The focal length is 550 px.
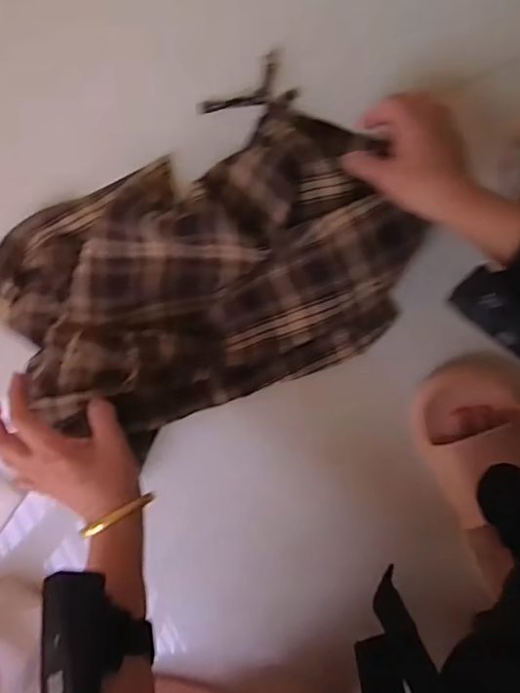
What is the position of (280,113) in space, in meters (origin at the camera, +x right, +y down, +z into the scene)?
(0.018, -0.212, 0.490)

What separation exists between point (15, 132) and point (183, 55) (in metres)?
0.250

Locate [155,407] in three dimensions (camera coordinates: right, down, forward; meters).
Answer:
(-0.102, 0.059, 0.535)

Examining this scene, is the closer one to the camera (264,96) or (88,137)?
(264,96)

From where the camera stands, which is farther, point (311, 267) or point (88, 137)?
point (88, 137)

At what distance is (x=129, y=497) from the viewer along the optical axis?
1.379ft

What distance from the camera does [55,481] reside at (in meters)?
0.415

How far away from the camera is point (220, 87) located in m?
0.752

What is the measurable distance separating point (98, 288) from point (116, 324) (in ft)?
0.120

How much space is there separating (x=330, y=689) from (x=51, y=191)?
2.237 ft

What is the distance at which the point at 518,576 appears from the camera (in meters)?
0.379

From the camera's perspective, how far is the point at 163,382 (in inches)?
20.92

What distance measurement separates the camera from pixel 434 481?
20.93 inches

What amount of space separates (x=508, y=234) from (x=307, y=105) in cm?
42.4

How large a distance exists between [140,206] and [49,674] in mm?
356

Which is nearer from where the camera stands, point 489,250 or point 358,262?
point 489,250

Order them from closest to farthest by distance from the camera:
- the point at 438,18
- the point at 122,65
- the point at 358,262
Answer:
1. the point at 358,262
2. the point at 438,18
3. the point at 122,65

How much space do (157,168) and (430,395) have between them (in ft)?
1.097

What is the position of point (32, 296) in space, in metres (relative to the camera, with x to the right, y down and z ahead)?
(-0.218, -0.048, 0.522)

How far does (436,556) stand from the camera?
0.532 m

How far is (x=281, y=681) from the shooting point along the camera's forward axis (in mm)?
560

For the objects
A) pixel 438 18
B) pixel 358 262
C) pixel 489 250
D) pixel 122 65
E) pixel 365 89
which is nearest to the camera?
pixel 489 250

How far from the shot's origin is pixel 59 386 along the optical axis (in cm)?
49.6
